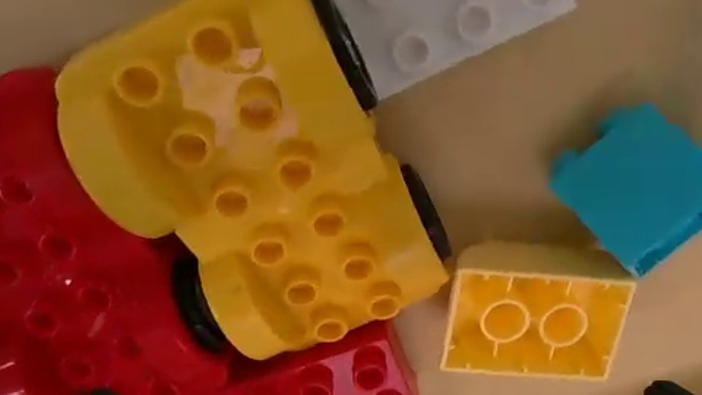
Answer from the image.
Prompt: Right or left? Which way must the blue brick at [647, 189] be moved for it to appear horizontally centred in the photo?
Response: Left

Prompt: Would the blue brick at [647, 189] be narrow enough for fingers opened to 0.58 inches? Answer yes or no.
Response: No

